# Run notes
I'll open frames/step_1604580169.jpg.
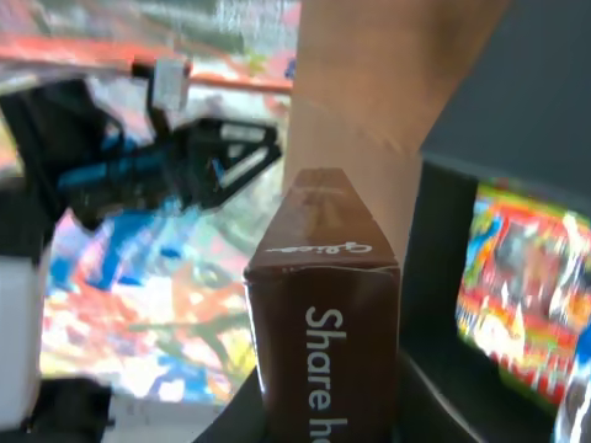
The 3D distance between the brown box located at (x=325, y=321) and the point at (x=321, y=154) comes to 71.0 centimeters.
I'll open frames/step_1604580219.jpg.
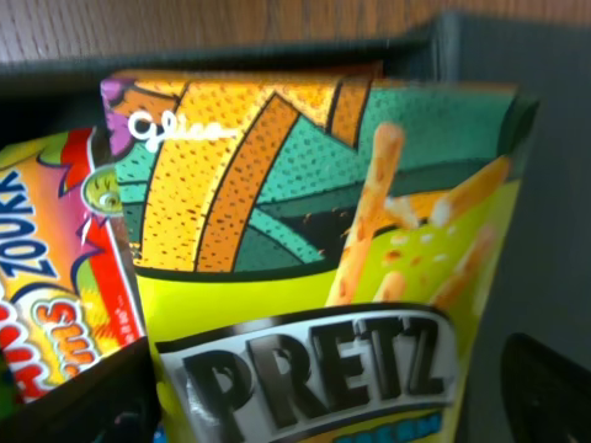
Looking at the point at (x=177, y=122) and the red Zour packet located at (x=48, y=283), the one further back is the red Zour packet located at (x=48, y=283).
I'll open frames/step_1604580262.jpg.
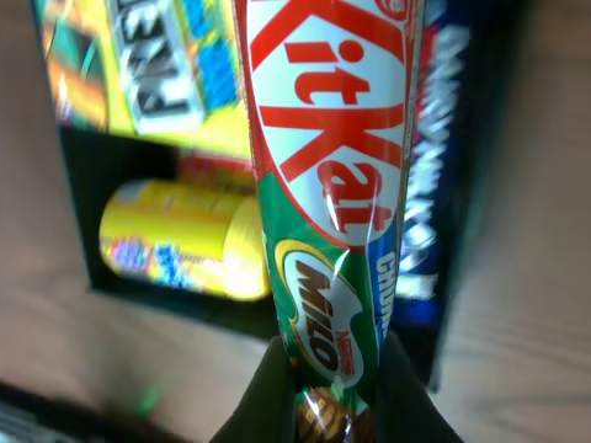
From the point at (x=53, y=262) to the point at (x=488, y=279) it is 36.3 centimeters.
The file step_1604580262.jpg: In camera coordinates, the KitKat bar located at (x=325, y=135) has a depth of 5.5 centimeters.
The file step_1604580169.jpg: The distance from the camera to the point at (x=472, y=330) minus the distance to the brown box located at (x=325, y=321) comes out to 27.2 centimeters.
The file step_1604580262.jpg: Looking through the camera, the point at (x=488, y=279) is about 22.6 centimeters away.
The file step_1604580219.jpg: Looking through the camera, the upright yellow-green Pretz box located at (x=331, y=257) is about 7.3 centimeters away.
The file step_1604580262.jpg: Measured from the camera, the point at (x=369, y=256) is 6.1 centimeters away.
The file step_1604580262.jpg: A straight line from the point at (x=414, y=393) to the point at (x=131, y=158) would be 21.5 centimeters long.
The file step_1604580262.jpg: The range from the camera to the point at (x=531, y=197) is 20.0 centimeters.
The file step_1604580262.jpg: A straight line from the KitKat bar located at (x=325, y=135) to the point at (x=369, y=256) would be 2.0 centimeters long.
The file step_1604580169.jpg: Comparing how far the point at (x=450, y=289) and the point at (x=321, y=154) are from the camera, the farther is the point at (x=321, y=154).
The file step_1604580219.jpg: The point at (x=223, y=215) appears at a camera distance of 7.0 centimeters.
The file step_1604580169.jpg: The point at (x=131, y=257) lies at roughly 130.8 centimeters from the camera.
